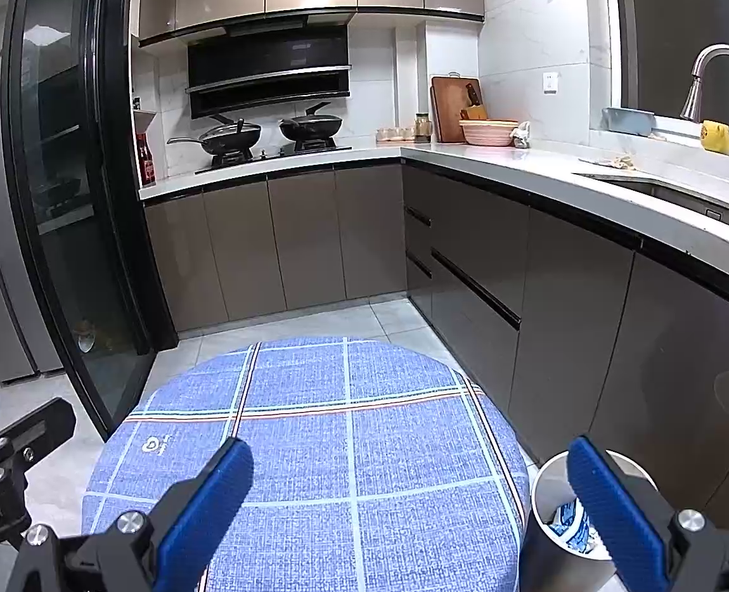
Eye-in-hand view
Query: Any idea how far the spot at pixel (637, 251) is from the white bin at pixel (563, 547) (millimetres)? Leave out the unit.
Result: 490
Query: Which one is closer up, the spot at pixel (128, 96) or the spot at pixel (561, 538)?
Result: spot at pixel (561, 538)
